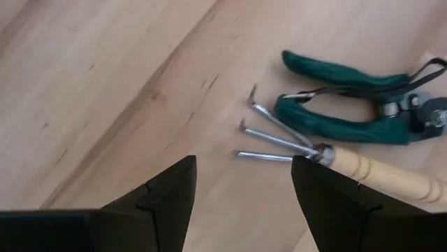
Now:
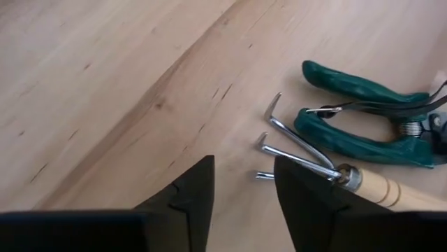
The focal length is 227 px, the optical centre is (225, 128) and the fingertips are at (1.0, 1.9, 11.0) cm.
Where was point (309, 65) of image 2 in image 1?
[288, 55]
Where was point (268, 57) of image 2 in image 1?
[252, 47]
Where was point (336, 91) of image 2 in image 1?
[314, 77]
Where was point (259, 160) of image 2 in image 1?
[243, 141]
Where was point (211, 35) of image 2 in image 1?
[199, 31]
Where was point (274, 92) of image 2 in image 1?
[257, 79]
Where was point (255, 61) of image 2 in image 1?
[239, 52]
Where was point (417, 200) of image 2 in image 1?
[388, 174]
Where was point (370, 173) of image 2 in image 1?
[344, 151]
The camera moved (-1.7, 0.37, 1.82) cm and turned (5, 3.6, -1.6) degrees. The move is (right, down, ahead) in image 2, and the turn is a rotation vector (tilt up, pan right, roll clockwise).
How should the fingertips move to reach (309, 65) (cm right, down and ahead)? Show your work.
In image 1: (288, 55)
Lens distortion: small
Corrected for the turn = (288, 55) rotated by (-5, -3.6, 1.6) degrees = (273, 79)
Parallax in x = 273 − 309 = -36 px
Pixels from centre = 273 − 225 = 48 px
Depth = (focal length × move right − pixels from centre × move ahead) ÷ parallax = (227 × (-1.7) − 48 × 1.82) ÷ (-36) = (-385.9 − 87.36) ÷ (-36) = -473.26 ÷ (-36) = 13.1 cm
Right of the camera = (x − centre x) × depth ÷ focal length = (309 − 225) × 13.1 ÷ 227 = 4.8 cm
Down from the camera = (y − centre y) × depth ÷ focal length = (65 − 128) × 13.1 ÷ 227 = -3.6 cm
Offset = (right, down, depth) − fingertips = (4.8, -3.6, 13.1) − (1.0, 1.9, 11.0) = (3.8, -5.5, 2.1) cm
Would closing now pinch that exact spot? no
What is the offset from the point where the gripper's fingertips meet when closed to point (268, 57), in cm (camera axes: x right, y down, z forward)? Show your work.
In image 1: (252, 47)
Lens distortion: small
Corrected for the turn = (252, 47) rotated by (-5, -3.6, 1.6) degrees = (239, 70)
Parallax in x = 239 − 268 = -29 px
Pixels from centre = 239 − 225 = 14 px
Depth = (focal length × move right − pixels from centre × move ahead) ÷ parallax = (227 × (-1.7) − 14 × 1.82) ÷ (-29) = (-385.9 − 25.48) ÷ (-29) = -411.38 ÷ (-29) = 14.2 cm
Right of the camera = (x − centre x) × depth ÷ focal length = (268 − 225) × 14.2 ÷ 227 = 2.7 cm
Down from the camera = (y − centre y) × depth ÷ focal length = (57 − 128) × 14.2 ÷ 227 = -4.4 cm
Offset = (right, down, depth) − fingertips = (2.7, -4.4, 14.2) − (1.0, 1.9, 11.0) = (1.7, -6.3, 3.2) cm
Would closing now pinch that exact spot? no
